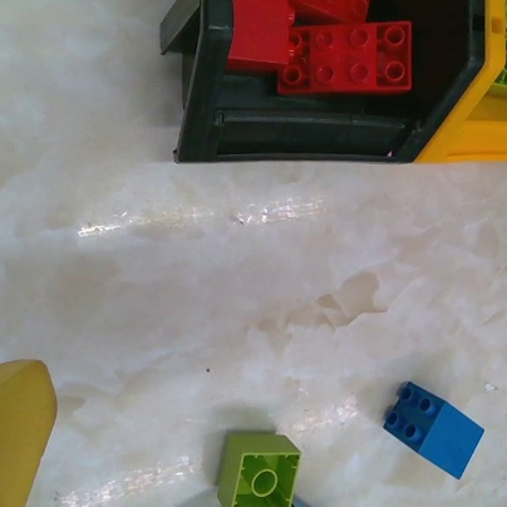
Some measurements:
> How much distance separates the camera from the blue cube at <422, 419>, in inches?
Roughly 10.7in.
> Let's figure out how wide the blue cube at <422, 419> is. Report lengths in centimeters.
Roughly 3.0cm.
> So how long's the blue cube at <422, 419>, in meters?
Roughly 0.049m.
